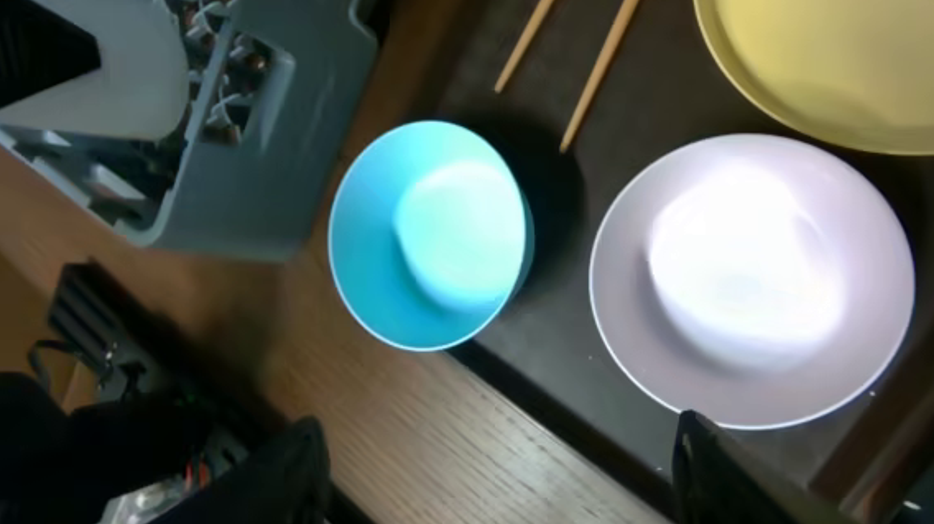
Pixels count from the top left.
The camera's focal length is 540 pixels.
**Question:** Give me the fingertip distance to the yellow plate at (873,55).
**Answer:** 25.5 cm

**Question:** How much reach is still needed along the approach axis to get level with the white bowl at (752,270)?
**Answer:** 15.7 cm

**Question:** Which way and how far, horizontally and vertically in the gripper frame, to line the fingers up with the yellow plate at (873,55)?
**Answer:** right 16.9 cm and up 5.9 cm

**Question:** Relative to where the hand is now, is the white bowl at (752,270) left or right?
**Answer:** right

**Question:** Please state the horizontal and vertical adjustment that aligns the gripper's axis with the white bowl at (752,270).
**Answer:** right 12.3 cm and down 3.5 cm

